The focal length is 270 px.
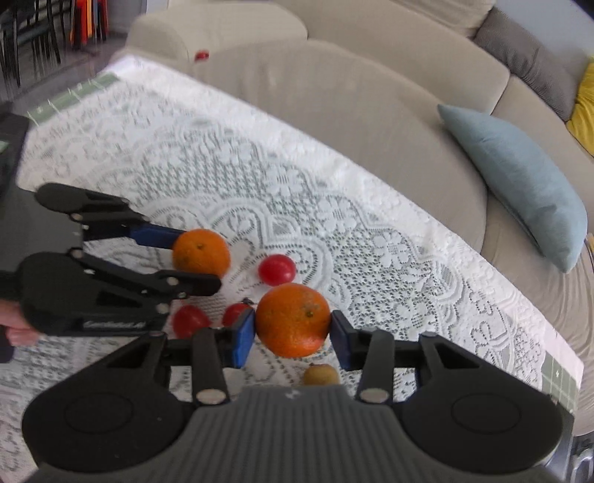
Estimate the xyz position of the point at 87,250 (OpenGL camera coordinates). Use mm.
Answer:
(-202, 0, -219)

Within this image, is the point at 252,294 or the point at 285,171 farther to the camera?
the point at 285,171

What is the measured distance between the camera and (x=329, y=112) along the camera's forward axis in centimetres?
45.6

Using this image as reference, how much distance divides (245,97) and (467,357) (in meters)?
0.510

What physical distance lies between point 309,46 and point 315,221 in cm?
70.5

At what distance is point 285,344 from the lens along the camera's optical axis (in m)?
0.129

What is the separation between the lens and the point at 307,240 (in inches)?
11.39

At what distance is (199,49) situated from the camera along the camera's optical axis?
542 millimetres

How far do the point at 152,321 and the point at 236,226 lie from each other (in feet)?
0.523

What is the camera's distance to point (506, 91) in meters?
0.661

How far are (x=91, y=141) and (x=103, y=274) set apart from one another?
0.296m

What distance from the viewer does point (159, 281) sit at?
153 mm

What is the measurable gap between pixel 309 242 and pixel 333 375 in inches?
5.50

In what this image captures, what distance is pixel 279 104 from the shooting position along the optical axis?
44.7 centimetres

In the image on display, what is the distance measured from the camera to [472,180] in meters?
0.476

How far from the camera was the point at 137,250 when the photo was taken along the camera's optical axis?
0.235 meters

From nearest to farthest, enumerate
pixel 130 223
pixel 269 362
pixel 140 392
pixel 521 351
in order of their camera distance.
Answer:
pixel 140 392, pixel 130 223, pixel 269 362, pixel 521 351

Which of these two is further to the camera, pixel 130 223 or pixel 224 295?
pixel 224 295

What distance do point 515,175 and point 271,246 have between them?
50.5 cm

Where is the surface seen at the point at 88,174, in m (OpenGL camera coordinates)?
(-0.254, 0.094, -0.266)

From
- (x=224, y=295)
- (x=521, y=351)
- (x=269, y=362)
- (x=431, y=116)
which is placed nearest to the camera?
(x=269, y=362)

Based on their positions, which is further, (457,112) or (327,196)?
(457,112)

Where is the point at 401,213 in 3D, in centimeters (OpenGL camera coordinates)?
(14.5, 5.0, -35.4)
